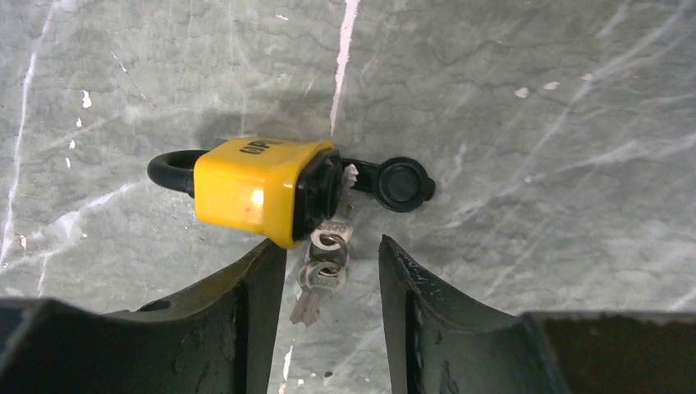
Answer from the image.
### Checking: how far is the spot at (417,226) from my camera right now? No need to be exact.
Around 156 millimetres

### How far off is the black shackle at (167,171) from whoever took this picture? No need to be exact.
Around 119 millimetres

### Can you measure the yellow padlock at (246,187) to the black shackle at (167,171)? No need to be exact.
Around 36 millimetres

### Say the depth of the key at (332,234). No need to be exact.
Around 158 millimetres

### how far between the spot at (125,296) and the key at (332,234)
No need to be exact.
Around 113 millimetres

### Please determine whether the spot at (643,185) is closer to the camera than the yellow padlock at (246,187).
No

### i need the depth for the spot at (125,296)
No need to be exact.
Around 178 millimetres

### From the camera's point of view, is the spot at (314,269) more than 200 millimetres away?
No

